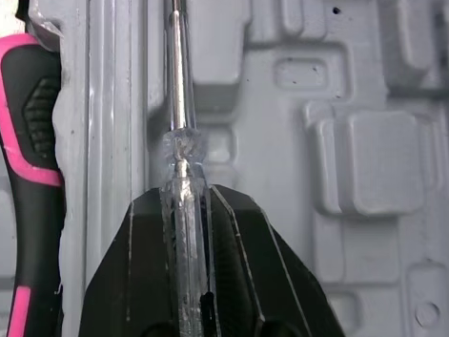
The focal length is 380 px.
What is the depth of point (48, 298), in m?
0.098
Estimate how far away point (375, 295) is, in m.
0.118
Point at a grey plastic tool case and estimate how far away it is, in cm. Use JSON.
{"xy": [335, 58], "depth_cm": 12.5}
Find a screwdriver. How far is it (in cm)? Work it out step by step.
Pixel: (184, 191)
Edge pixels: (163, 184), (205, 181)
Apparent span = sqrt((205 - 163)^2 + (184 - 181)^2) = 42 px
Actual span: about 1.1 cm
Depth = focal length * actual span / apparent span = 380 * 1.1 / 42 = 10.0 cm
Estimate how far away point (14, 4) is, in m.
0.109
